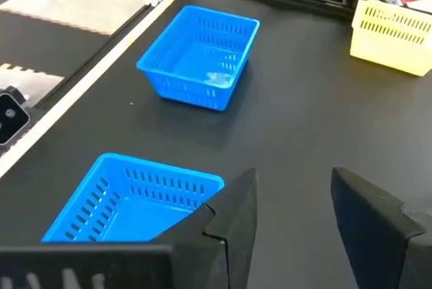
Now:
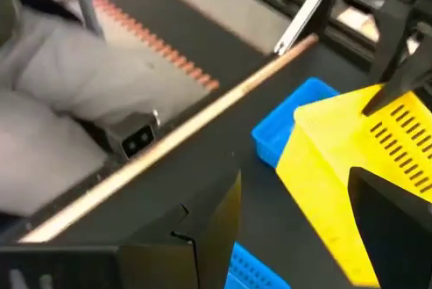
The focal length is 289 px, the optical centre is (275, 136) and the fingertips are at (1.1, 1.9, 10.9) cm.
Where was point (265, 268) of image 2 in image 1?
[199, 174]
